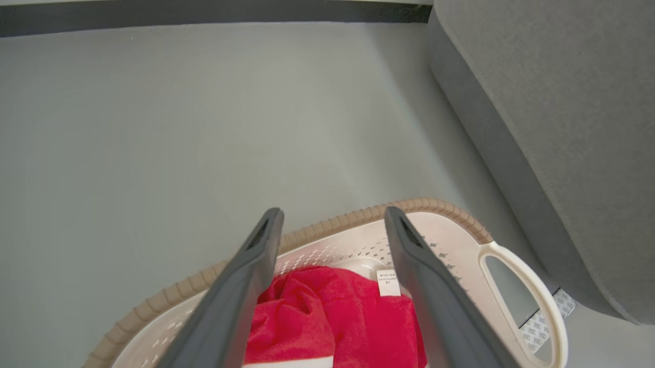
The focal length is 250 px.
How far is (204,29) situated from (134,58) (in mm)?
113

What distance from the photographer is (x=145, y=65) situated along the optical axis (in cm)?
34.1

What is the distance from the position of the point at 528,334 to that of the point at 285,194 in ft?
1.32

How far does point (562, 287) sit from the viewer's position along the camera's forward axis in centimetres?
34.6

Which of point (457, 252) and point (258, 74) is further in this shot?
point (258, 74)

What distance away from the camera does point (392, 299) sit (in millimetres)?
277

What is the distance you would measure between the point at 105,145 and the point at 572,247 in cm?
58.5

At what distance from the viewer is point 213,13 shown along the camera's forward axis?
369mm

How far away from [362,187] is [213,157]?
0.20m

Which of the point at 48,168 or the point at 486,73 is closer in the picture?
the point at 48,168

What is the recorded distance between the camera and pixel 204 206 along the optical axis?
0.969 feet

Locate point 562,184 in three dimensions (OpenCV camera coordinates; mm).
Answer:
(288, 8, 291)

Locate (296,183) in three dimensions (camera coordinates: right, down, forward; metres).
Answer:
(-0.037, 0.007, 0.336)

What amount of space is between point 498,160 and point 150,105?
49.1cm

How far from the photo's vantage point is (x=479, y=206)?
39.8 centimetres

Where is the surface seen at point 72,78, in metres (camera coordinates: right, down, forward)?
(-0.322, -0.129, 0.307)

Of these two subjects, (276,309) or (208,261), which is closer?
(276,309)

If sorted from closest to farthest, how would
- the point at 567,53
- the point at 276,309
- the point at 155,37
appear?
the point at 276,309 → the point at 567,53 → the point at 155,37

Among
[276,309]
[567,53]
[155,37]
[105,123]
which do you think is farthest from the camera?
[155,37]

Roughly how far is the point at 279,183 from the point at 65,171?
237mm

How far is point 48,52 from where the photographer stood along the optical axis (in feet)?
1.01

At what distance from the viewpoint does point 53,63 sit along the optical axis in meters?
0.30

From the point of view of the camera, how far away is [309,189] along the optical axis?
0.34 meters
